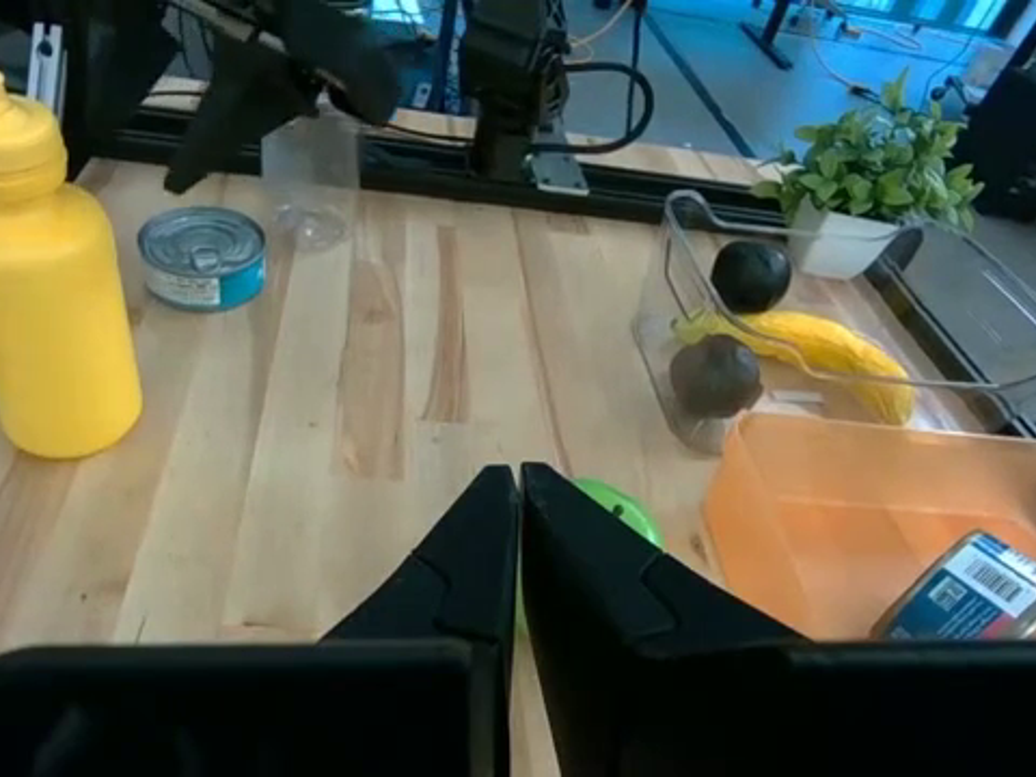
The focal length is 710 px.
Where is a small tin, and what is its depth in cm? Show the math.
Pixel: (199, 240)
Edge pixels: (145, 259), (264, 259)
Size in pixels = 264 - 145 = 119 px
Physical size: about 7.7 cm
Depth = focal length * physical size / size in pixels = 710 * 7.7 / 119 = 45.9 cm
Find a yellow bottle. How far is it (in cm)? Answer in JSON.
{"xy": [18, 244], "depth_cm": 29.4}
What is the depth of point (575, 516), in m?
0.085
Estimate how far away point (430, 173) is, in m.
0.644
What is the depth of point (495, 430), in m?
0.449
